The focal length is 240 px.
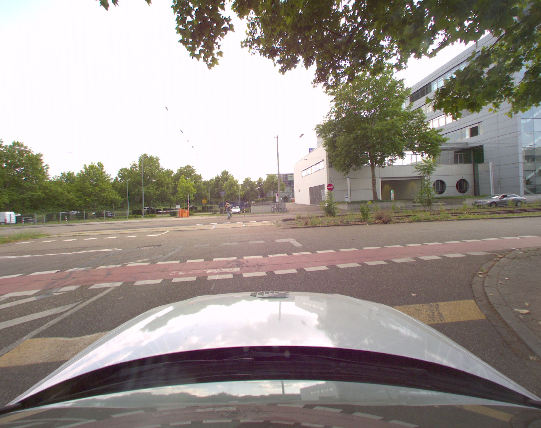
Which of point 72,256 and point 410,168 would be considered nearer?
point 72,256

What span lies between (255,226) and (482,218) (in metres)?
13.6

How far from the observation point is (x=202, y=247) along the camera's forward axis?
817 cm

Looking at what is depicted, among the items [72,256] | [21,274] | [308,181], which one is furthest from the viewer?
[308,181]

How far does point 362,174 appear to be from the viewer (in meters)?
37.7

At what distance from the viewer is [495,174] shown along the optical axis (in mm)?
36272

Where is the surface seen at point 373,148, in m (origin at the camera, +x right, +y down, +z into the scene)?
(12.93, -8.18, 29.77)

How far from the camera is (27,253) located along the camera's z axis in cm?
889

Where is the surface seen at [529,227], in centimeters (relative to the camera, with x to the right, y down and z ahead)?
(1072, 53, 1011)

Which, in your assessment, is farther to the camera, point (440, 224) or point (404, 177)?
point (404, 177)

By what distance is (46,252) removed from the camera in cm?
881

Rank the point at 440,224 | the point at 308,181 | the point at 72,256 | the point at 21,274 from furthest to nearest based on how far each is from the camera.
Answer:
the point at 308,181
the point at 440,224
the point at 72,256
the point at 21,274

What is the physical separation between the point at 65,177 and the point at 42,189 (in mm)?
16731

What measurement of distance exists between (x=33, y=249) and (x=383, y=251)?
525 inches

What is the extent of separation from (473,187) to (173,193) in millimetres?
75626

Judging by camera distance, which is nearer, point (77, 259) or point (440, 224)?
point (77, 259)

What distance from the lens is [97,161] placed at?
5739 centimetres

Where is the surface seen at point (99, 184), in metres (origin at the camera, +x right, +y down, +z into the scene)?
(-40.03, -6.90, 54.90)

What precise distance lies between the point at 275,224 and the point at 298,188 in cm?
4109

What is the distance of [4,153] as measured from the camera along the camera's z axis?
43404 mm

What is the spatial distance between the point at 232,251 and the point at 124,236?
8.33 metres

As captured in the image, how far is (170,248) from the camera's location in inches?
331

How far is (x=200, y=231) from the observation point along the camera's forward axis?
13720 mm
